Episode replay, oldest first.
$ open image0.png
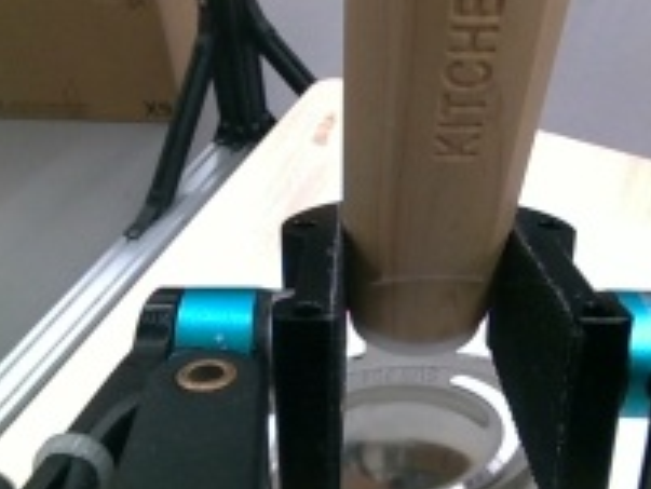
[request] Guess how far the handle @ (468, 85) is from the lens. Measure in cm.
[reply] 7.6 cm
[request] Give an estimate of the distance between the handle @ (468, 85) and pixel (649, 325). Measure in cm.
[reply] 3.3 cm
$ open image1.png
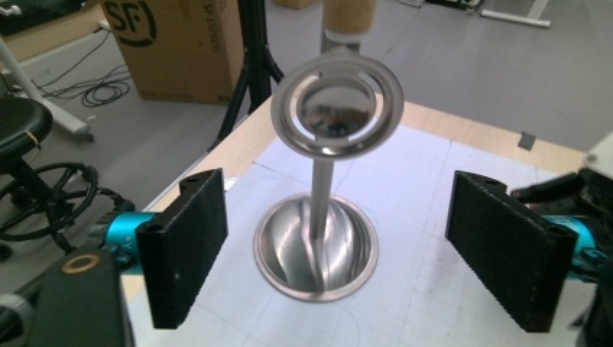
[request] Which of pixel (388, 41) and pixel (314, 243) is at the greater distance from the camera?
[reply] pixel (388, 41)
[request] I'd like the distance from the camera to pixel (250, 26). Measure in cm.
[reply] 123.7 cm
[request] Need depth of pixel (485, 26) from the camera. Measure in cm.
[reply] 236.8 cm
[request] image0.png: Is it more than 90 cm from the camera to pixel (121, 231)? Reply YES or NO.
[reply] YES
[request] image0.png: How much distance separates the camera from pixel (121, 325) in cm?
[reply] 46.5 cm
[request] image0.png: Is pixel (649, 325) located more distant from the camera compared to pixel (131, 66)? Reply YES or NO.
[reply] NO
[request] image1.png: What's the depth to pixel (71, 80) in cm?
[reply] 173.2 cm
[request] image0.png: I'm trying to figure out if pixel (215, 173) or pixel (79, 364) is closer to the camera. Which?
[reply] pixel (79, 364)
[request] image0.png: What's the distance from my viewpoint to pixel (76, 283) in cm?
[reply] 129.0 cm
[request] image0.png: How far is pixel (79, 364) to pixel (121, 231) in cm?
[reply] 96.5 cm
